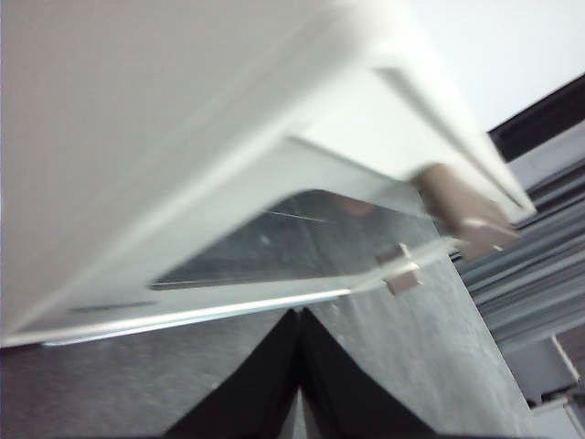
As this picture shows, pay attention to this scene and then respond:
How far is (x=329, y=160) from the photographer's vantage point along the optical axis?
0.12 m

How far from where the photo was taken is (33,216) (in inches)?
5.46

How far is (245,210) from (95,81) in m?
0.06

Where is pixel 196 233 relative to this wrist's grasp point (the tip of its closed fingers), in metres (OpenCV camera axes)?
(-0.033, -0.025, 0.008)

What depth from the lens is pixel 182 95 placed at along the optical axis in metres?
0.10

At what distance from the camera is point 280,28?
87mm

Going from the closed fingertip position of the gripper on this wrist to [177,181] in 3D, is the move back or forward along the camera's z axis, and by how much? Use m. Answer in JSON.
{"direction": "back", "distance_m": 0.021}

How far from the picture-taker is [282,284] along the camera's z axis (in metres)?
0.28

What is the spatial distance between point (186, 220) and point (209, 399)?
0.180 feet

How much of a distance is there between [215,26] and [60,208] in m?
0.07

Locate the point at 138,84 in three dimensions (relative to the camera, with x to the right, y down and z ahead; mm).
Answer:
(-43, -36, 112)

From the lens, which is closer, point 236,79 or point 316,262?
point 236,79

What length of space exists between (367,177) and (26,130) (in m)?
0.12

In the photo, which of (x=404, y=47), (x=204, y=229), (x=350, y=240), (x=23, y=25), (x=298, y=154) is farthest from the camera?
(x=350, y=240)

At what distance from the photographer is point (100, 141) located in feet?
0.39

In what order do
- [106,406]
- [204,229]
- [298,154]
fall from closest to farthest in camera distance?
1. [298,154]
2. [204,229]
3. [106,406]

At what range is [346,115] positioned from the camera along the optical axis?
0.10 m

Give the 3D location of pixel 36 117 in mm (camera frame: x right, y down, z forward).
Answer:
(-91, -35, 144)

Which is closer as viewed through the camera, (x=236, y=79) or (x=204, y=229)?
(x=236, y=79)

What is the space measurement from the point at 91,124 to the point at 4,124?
6.2 centimetres

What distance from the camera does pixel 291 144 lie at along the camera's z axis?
9.9cm

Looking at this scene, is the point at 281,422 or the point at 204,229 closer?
the point at 281,422

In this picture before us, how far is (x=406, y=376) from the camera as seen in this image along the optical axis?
486 millimetres

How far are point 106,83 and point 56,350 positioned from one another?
0.15 m

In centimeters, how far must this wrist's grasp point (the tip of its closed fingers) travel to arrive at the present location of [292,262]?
12.2

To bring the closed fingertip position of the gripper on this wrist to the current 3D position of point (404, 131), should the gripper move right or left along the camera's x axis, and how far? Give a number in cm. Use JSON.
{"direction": "right", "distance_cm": 2.8}

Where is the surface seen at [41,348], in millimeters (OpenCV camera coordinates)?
(-123, 62, 199)
